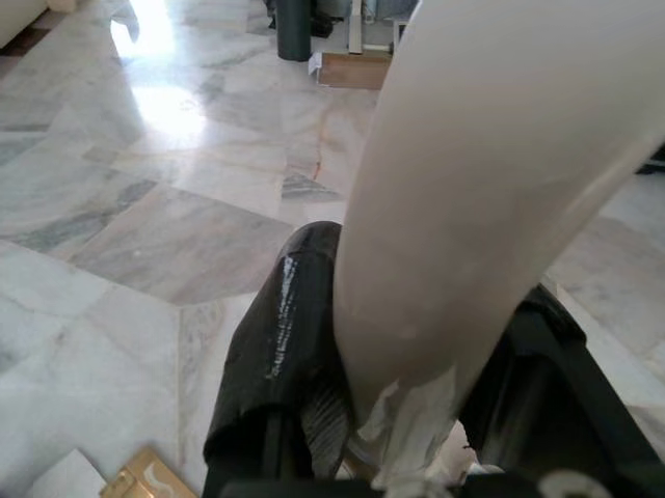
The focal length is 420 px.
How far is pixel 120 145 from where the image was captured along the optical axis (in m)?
1.167

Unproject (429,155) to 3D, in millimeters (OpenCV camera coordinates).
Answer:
(16, -14, 68)

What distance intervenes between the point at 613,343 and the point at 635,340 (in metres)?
0.052

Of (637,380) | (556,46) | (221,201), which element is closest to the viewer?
(556,46)

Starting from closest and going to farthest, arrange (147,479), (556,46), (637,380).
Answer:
(556,46)
(147,479)
(637,380)

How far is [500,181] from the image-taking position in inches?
2.60

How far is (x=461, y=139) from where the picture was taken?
0.065 meters

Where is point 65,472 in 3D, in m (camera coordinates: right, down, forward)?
(-0.419, 0.360, 0.657)

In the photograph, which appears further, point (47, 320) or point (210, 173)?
point (210, 173)

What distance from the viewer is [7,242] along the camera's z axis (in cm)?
93.9

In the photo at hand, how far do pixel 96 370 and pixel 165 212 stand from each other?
1.301ft

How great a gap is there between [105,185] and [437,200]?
1.169 m

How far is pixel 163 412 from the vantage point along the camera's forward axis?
0.725m

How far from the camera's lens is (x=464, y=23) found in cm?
6.1

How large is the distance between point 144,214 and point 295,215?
0.361m

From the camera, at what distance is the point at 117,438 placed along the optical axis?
69.3 centimetres

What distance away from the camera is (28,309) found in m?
0.842

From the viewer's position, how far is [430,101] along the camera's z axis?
0.065 meters

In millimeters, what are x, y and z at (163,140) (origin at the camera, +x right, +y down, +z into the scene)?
(-481, -292, 1188)

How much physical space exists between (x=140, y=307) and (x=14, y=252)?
0.338 metres

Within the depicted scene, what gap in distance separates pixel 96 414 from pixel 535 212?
841mm

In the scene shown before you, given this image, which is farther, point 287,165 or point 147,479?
point 287,165

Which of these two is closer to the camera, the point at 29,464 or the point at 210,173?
the point at 29,464
